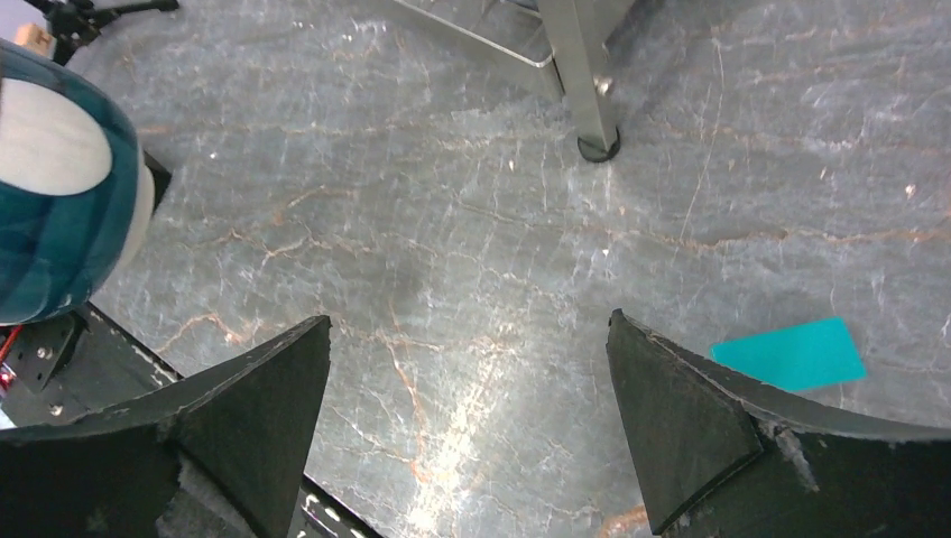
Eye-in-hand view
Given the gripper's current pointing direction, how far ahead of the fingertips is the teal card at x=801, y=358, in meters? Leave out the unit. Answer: 0.013
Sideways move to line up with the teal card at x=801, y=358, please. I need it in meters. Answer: right: 0.133
